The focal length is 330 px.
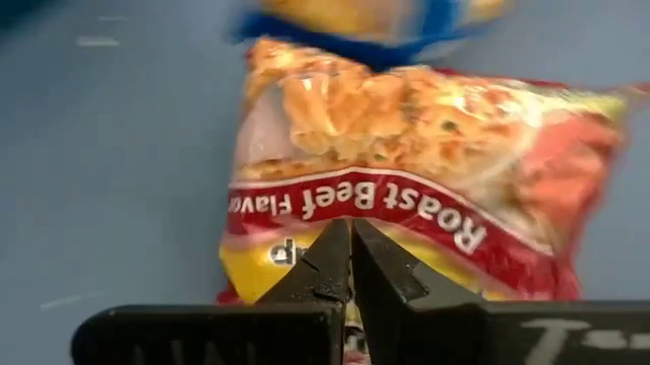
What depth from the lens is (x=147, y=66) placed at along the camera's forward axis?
0.509 feet

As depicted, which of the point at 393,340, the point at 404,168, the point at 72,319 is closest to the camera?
the point at 393,340

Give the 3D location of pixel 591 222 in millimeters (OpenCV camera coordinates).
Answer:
(121, 19, 148)

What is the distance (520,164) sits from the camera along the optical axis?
0.107 metres

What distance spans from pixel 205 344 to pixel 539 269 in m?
0.108

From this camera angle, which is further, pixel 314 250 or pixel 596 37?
pixel 596 37

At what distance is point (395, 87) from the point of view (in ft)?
0.370

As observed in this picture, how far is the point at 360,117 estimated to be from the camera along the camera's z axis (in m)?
0.110

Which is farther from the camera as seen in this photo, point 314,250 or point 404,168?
point 404,168

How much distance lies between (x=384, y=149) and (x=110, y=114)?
0.418 feet

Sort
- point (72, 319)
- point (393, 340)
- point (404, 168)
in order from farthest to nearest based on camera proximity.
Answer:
1. point (72, 319)
2. point (404, 168)
3. point (393, 340)

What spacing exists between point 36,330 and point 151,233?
0.061m

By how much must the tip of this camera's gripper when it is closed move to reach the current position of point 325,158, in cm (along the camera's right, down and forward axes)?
(-1.0, -2.6, 0.0)

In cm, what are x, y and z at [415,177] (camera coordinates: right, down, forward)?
(3.0, -0.1, 10.7)

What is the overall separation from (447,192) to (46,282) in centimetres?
16.8

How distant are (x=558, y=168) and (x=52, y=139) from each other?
20.5 cm

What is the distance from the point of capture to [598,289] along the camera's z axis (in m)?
0.145

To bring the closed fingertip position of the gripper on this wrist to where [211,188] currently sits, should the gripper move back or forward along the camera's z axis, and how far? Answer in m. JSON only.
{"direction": "forward", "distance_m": 0.040}

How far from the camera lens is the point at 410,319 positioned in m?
0.055

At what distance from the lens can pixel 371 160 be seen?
0.108 meters

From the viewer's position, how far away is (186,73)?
0.509 ft

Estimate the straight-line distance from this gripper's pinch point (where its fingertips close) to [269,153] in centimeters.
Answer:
4.0

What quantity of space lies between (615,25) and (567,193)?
11.4 centimetres

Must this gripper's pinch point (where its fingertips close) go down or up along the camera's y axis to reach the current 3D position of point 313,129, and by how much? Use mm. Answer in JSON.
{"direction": "up", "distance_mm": 36}

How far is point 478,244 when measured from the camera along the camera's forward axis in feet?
0.347

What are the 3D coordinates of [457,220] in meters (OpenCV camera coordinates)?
(0.043, 0.013, 0.106)

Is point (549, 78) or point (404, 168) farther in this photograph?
point (549, 78)
